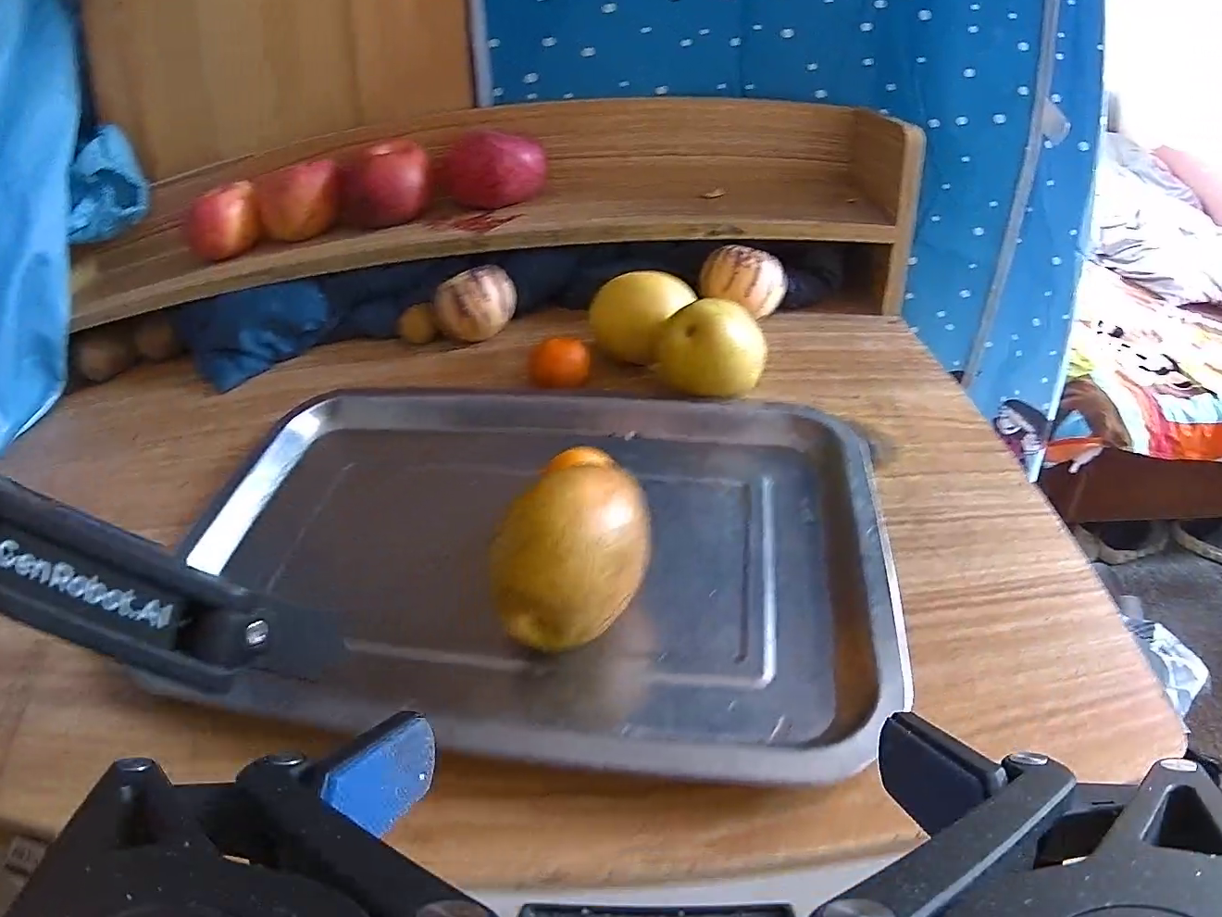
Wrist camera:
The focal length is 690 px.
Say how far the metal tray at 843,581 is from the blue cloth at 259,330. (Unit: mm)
The real-world distance between the metal tray at 843,581 and the blue cloth at 259,330 is approximately 403 mm.
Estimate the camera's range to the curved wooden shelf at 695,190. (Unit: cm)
Along the camera's viewing axis, the curved wooden shelf at 695,190 is 45.0 cm out.
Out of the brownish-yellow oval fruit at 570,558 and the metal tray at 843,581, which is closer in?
Between the metal tray at 843,581 and the brownish-yellow oval fruit at 570,558, the nearer to the camera turns out to be the brownish-yellow oval fruit.
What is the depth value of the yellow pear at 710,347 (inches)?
Looking through the camera, the yellow pear at 710,347 is about 12.6 in away.
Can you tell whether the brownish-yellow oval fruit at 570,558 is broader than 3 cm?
Yes
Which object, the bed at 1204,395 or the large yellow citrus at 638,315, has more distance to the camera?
From the camera's viewpoint, the farther of the bed at 1204,395 and the large yellow citrus at 638,315 is the bed.
